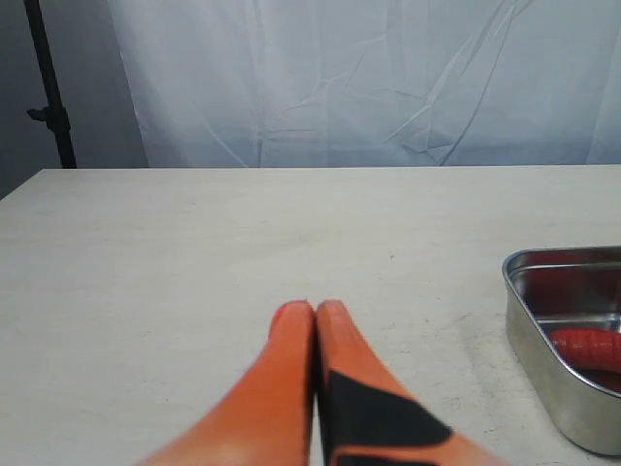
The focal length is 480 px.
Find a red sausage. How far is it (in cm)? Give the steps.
Position in the image: (587, 349)
Edge pixels: (583, 368), (588, 328)
Span in the image = sqrt((588 - 583)**2 + (368 - 328)**2) = 40 px
True span ~ 2.9 cm
Depth = focal length * true span / span in the image = 480 * 2.9 / 40 = 34.8 cm
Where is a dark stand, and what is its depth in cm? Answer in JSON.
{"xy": [54, 116], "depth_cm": 73.2}
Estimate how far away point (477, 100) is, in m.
0.708
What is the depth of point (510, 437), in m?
0.312
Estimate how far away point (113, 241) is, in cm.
53.7
